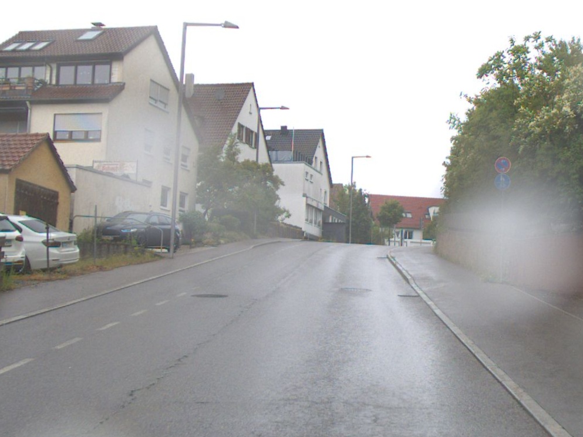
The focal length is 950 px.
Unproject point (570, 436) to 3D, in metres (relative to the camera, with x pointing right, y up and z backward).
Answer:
(2.04, -1.52, -6.77)

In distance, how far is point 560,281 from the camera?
24.4 metres

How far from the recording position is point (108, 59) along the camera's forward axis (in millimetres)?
50572

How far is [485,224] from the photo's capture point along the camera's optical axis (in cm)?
3043

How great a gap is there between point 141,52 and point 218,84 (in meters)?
22.8

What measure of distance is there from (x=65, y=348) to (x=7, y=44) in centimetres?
4569

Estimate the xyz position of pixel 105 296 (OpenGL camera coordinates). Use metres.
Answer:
(-3.55, -1.44, -18.59)

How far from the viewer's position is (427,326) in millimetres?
14643

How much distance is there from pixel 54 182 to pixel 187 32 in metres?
6.93

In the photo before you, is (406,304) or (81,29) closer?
(406,304)

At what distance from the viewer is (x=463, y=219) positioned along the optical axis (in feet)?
119

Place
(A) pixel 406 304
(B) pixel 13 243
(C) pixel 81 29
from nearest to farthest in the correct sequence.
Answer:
1. (A) pixel 406 304
2. (B) pixel 13 243
3. (C) pixel 81 29

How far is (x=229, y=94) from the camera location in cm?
7333

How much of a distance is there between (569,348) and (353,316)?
4.92 metres

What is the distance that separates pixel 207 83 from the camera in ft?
245

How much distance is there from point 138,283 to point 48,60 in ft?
105

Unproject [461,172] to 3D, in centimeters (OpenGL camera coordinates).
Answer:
(728, 187, -4009)

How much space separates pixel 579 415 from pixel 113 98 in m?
43.9

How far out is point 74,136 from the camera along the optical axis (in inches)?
1954

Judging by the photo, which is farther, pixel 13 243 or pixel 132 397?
pixel 13 243

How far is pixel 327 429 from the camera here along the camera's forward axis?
7.11m

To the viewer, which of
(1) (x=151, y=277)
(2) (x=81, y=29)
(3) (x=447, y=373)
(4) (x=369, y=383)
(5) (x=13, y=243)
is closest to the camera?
(4) (x=369, y=383)

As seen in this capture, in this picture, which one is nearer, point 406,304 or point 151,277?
point 406,304
